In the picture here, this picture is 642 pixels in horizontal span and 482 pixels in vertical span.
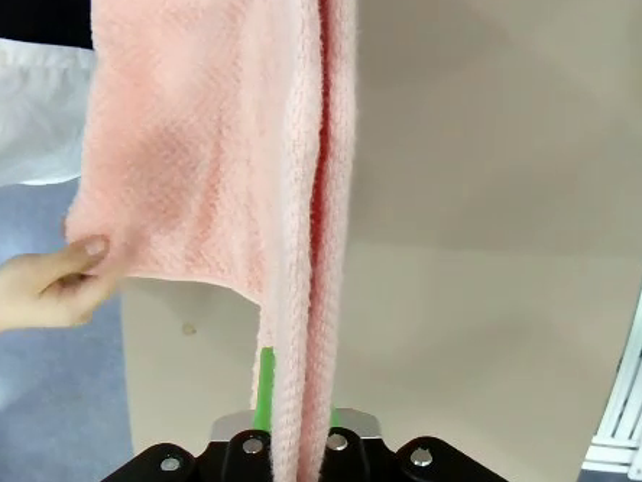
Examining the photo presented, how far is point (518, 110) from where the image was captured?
0.464 m

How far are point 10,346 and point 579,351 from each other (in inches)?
87.07

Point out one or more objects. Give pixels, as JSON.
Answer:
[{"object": "towel", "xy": [216, 100]}]

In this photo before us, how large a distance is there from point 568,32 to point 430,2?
0.449 ft

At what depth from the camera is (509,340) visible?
51.5 cm

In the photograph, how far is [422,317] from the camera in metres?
0.535

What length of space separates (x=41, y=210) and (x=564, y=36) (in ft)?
5.985

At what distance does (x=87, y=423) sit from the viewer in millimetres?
1931

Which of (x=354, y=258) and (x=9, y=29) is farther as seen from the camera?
(x=354, y=258)

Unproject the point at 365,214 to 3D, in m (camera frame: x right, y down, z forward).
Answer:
(0.045, -0.026, 0.528)

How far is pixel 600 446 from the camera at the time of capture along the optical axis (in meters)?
0.655

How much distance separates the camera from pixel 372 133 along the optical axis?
0.507 m

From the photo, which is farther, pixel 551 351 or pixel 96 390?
pixel 96 390

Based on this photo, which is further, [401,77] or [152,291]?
[152,291]

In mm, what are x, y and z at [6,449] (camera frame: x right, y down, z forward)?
(-1580, 1062, 2179)

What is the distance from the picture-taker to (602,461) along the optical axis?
658 millimetres

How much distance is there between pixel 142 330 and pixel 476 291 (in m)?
0.411

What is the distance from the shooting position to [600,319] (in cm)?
48.4
